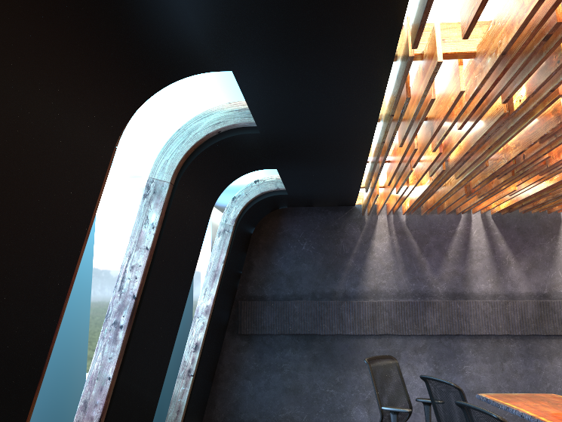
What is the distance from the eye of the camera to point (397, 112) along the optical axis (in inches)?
167

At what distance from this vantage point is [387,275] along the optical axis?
380 inches

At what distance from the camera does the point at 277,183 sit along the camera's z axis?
8.23 metres

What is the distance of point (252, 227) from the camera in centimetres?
958

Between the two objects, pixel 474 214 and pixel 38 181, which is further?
pixel 474 214

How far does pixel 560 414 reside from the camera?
20.3ft

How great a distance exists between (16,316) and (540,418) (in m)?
4.68

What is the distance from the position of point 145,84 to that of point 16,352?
1421 millimetres

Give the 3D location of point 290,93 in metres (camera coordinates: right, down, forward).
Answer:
(0.06, -0.72, 4.03)

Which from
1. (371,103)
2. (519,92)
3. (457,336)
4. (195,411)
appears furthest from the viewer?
(457,336)

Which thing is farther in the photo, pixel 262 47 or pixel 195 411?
pixel 195 411

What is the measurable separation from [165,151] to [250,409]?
558 centimetres

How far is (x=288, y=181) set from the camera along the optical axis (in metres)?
7.33

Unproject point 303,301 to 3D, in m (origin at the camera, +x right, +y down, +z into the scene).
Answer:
(0.32, 1.26, 9.66)

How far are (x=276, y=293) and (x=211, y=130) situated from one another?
5097mm

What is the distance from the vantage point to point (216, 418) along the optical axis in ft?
31.5

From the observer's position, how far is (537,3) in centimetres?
247

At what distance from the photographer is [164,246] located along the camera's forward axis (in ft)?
17.0

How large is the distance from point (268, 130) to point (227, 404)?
224 inches

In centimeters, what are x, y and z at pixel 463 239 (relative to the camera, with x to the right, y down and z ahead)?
(258, 39, 962)

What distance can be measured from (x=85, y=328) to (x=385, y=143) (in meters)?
3.39

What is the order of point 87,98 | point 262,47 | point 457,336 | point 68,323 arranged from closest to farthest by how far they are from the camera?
point 87,98, point 262,47, point 68,323, point 457,336

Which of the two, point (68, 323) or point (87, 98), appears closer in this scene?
point (87, 98)
